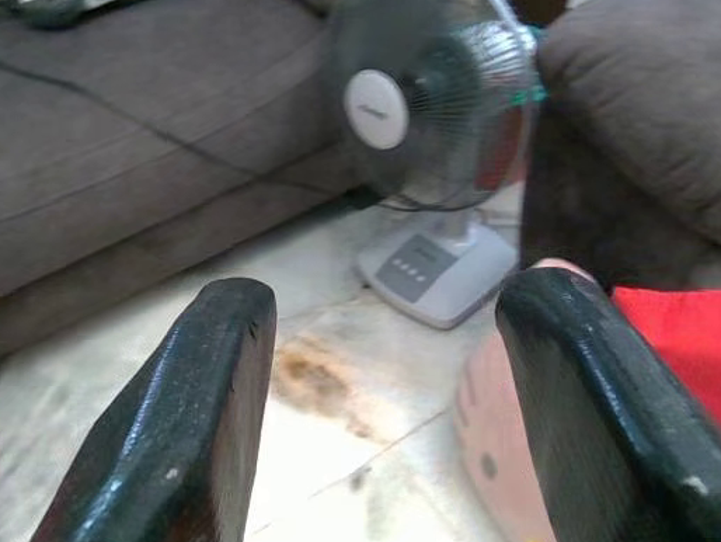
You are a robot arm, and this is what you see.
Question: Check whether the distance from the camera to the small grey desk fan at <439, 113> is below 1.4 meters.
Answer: Yes.

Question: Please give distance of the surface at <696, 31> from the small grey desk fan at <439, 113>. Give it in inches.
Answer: Roughly 11.8 inches.

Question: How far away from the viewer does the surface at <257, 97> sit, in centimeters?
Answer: Roughly 83.5 centimeters.

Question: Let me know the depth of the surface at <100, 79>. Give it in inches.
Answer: Roughly 30.5 inches.

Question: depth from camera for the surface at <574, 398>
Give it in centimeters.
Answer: Roughly 7.4 centimeters.

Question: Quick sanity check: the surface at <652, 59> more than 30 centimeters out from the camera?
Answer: Yes.

